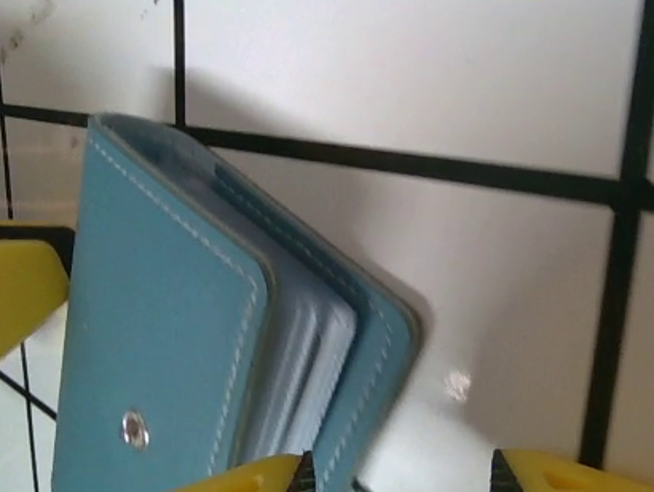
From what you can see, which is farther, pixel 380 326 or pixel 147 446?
pixel 147 446

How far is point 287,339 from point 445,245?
30 millimetres

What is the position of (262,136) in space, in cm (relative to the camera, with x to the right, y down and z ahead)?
(-1.2, -2.1, 12.6)

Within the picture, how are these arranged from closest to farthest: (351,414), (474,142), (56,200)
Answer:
(474,142) < (351,414) < (56,200)

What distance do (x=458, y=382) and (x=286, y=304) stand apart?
0.101 ft

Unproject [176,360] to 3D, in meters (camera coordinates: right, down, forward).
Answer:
(-0.027, 0.020, 0.115)

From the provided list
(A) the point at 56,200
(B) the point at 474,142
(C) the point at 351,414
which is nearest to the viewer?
(B) the point at 474,142

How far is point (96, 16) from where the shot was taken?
0.533 feet

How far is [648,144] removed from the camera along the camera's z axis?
0.247 feet

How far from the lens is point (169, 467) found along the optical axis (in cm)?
12.2

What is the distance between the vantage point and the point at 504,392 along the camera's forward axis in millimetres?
95

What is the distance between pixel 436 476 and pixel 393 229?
4.4 centimetres

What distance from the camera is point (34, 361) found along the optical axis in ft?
0.745

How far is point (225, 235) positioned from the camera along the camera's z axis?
10.4 centimetres

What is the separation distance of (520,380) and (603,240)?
2.6 cm

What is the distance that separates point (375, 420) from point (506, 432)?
0.025 m

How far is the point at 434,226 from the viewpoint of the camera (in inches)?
3.94

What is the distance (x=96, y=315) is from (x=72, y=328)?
1.5 cm

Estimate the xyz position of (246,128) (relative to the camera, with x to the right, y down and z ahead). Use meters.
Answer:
(-0.016, -0.023, 0.129)

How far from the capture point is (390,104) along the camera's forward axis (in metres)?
0.103

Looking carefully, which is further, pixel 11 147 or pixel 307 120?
pixel 11 147

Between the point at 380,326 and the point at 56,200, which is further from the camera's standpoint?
the point at 56,200

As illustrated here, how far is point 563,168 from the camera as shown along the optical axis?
0.274ft
